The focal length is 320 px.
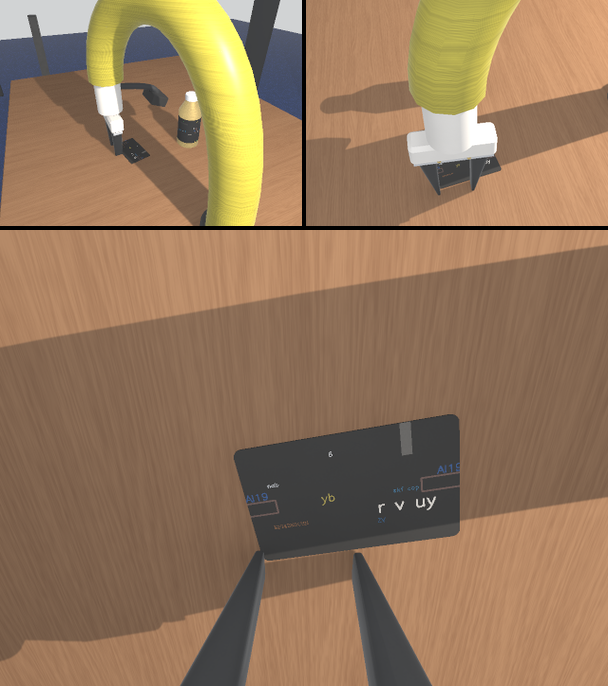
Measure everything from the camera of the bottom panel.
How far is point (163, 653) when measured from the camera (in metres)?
0.170

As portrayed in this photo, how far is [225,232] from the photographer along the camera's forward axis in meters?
0.097

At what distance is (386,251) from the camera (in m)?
0.098

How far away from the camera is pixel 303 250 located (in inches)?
3.88

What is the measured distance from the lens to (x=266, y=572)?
0.147m

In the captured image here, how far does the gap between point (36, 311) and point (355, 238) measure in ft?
0.352

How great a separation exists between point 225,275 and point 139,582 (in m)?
0.138

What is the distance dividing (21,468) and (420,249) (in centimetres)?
16.8

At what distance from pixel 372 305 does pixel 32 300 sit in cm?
11.2

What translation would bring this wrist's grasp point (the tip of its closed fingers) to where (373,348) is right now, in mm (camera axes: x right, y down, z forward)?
(21, -85, -35)

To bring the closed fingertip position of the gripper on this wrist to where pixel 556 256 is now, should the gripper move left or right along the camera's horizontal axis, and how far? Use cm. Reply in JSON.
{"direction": "right", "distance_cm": 7.5}

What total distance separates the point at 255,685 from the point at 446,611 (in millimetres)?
113

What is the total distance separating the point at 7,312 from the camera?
0.108 meters

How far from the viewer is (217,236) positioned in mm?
98

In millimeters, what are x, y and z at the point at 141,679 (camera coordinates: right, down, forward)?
(-91, 124, 179)

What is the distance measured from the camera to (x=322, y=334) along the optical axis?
0.108m

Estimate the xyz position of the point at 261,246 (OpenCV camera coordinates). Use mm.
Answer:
(-13, -65, 99)

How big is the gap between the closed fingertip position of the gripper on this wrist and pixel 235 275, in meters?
0.117

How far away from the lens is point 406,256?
98 millimetres

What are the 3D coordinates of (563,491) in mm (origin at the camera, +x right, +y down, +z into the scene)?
(104, 13, 128)

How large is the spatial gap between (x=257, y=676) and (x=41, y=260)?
205 millimetres
